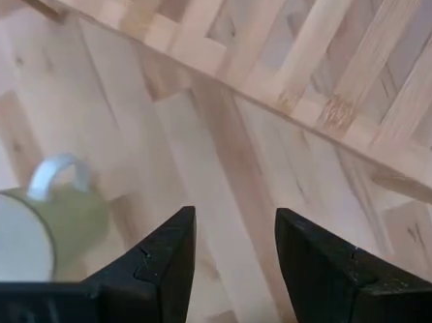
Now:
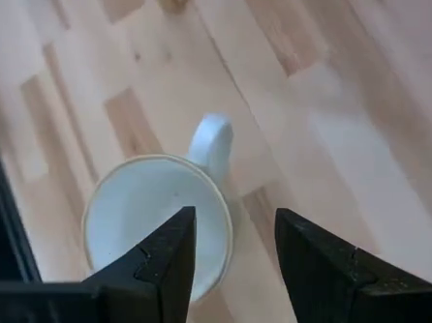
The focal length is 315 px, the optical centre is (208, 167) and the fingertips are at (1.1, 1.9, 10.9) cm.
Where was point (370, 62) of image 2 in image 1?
[221, 99]
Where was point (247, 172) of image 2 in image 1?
[114, 182]
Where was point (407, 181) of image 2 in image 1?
[235, 201]
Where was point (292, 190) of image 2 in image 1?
[148, 201]
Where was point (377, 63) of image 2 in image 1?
[226, 101]
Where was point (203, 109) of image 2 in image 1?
[80, 122]
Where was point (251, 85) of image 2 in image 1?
[121, 105]
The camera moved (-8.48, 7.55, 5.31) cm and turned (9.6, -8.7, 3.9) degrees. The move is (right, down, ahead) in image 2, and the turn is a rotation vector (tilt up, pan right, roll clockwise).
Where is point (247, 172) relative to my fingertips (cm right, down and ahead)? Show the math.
Same point in image 1: (114, 182)
Lens distortion: small
Without the rotation = (114, 182) rotated by (-9.6, 8.7, -3.9) degrees = (166, 239)
Parallax in x = 166 - 247 = -81 px
Pixels from centre = 166 - 208 = -42 px
Depth = (focal length * move right - pixels from centre * move ahead) / parallax = (315 * (-8.48) - (-42) * 5.31) / (-81) = (-2671.2 - (-223.02)) / (-81) = -2448.18 / (-81) = 30.2 cm
Right of the camera = (x - centre x) * depth / focal length = (247 - 208) * 30.2 / 315 = 3.7 cm
Down from the camera = (y - centre y) * depth / focal length = (172 - 167) * 30.2 / 315 = 0.5 cm
Offset = (right, down, depth) - fingertips = (3.7, 0.5, 30.2) - (1.1, 1.9, 10.9) = (2.6, -1.4, 19.3) cm
Between the fingers? no
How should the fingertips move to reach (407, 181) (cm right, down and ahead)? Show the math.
Same point in image 1: (235, 201)
Lens distortion: small
Without the rotation = (235, 201) rotated by (-9.6, 8.7, -3.9) degrees = (290, 254)
Parallax in x = 290 - 407 = -117 px
Pixels from centre = 290 - 208 = 82 px
Depth = (focal length * move right - pixels from centre * move ahead) / parallax = (315 * (-8.48) - 82 * 5.31) / (-117) = (-2671.2 - 435.42) / (-117) = -3106.62 / (-117) = 26.6 cm
Right of the camera: about 17.0 cm
Down from the camera: about 1.2 cm
Offset = (right, down, depth) - fingertips = (17.0, 1.2, 26.6) - (1.1, 1.9, 10.9) = (15.9, -0.7, 15.7) cm
Between the fingers? no
